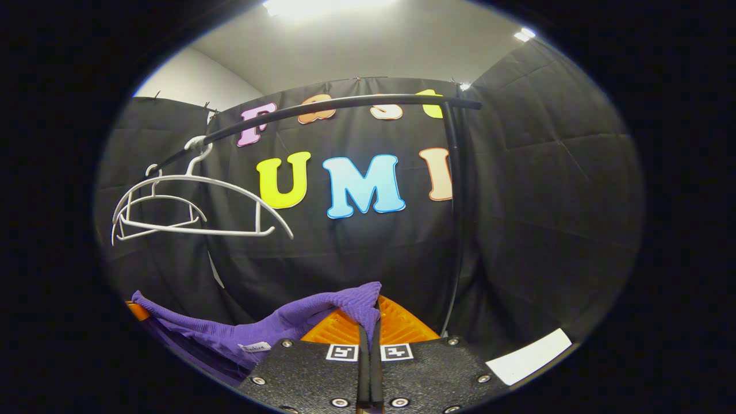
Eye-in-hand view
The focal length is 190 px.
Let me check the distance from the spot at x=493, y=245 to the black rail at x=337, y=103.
approximately 91.2 centimetres
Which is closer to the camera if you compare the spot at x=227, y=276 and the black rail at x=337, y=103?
the black rail at x=337, y=103
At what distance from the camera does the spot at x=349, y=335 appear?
approximately 8.1 centimetres
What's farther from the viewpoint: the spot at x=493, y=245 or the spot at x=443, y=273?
the spot at x=443, y=273
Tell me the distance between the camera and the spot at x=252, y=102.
approximately 86.9 centimetres
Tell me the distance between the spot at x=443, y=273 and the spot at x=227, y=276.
approximately 123.9 centimetres
